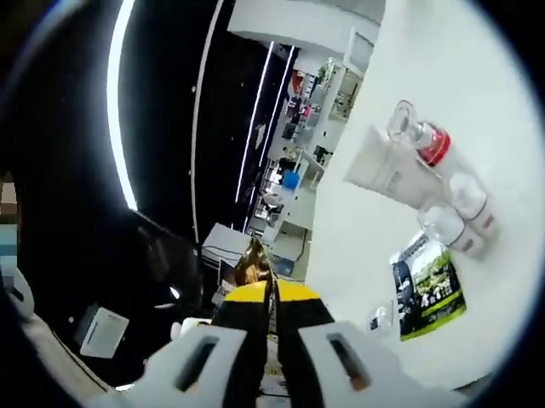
The distance of the surface at [387, 174] from the surface at [239, 171] is about 206.5 inches.
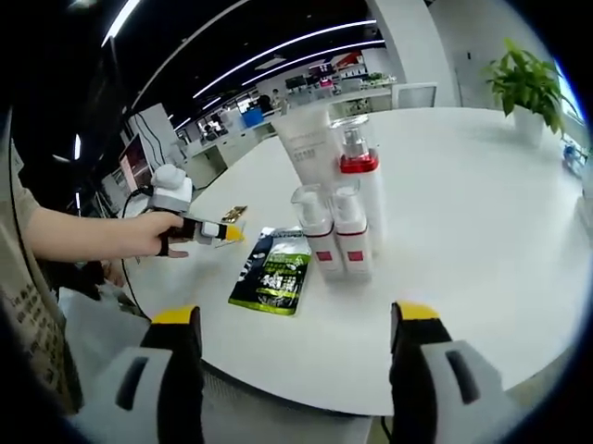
The distance of the surface at [242, 316] from the red collar at pixel [359, 165] is about 9.1 inches.
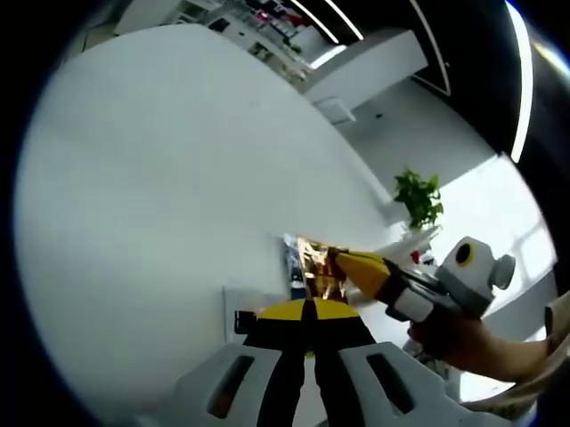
The distance of the surface at [459, 183] from the sachets at pixel [294, 267] is about 103.6 inches.
